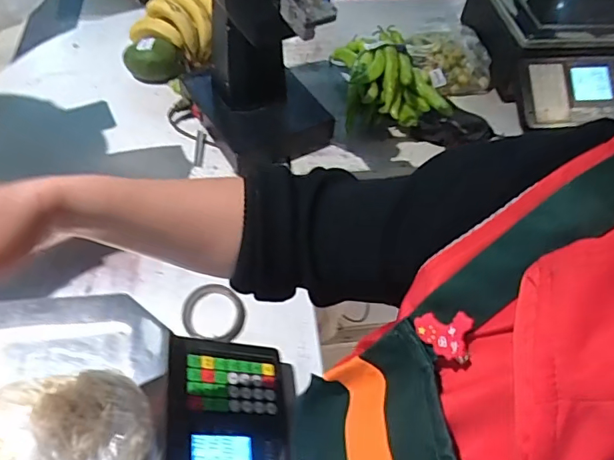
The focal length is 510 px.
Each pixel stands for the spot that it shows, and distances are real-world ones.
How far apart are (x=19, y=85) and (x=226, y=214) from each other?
2.838ft

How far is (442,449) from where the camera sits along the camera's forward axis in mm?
258

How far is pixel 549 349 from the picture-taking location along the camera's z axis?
213 mm

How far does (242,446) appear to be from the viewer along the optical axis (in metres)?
0.585

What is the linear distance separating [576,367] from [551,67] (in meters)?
0.871

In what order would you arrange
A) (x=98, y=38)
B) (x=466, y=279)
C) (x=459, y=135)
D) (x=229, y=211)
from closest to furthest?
1. (x=466, y=279)
2. (x=229, y=211)
3. (x=459, y=135)
4. (x=98, y=38)

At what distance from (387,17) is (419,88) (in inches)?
13.80

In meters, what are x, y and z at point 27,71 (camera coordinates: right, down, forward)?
(-0.580, -0.329, 1.059)

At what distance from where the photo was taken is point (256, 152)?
0.924 meters

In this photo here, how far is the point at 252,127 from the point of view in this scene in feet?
2.977

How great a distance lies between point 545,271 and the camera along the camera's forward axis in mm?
227

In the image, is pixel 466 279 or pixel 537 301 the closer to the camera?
pixel 537 301

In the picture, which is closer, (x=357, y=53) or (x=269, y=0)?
(x=269, y=0)

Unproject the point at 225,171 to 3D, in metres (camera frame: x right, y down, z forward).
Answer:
(-0.145, -0.106, 0.908)

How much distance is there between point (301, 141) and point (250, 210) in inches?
21.67

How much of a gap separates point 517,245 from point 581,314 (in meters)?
0.053

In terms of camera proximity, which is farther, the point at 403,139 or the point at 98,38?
the point at 98,38

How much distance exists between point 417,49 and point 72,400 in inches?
34.38

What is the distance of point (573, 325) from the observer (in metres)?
0.209

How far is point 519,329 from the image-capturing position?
227 millimetres

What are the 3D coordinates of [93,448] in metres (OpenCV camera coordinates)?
(-0.188, 0.192, 0.449)

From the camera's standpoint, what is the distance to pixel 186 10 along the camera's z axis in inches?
40.15

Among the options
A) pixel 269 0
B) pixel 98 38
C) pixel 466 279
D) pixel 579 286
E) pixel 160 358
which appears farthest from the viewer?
pixel 98 38
